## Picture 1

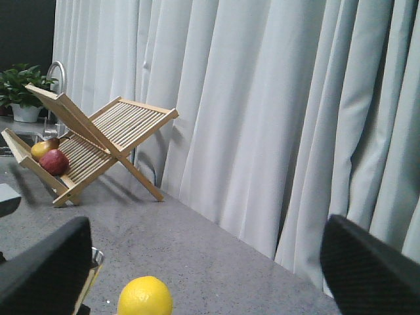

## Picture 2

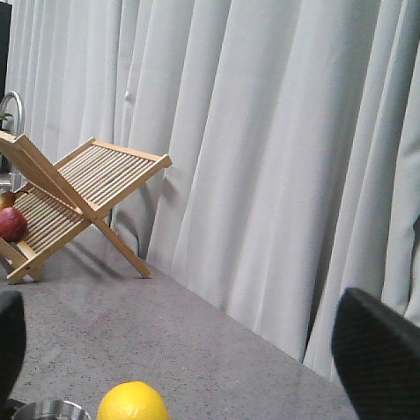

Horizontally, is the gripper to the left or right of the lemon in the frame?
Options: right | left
right
